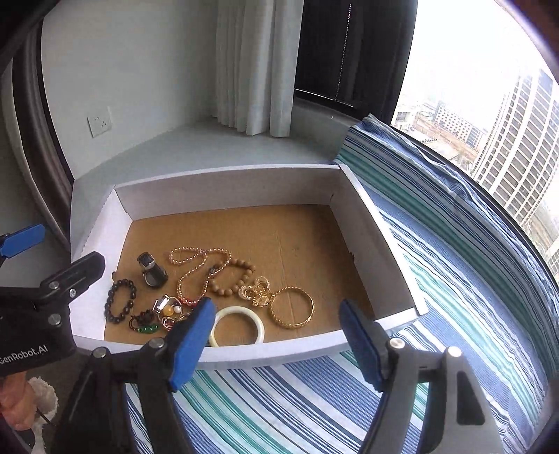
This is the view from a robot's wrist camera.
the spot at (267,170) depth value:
38 centimetres
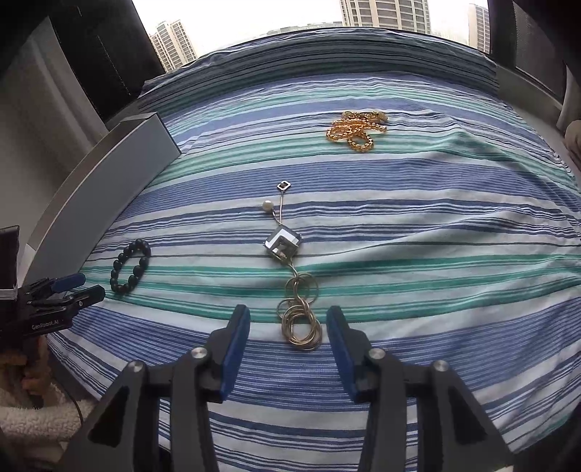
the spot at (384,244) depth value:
17 centimetres
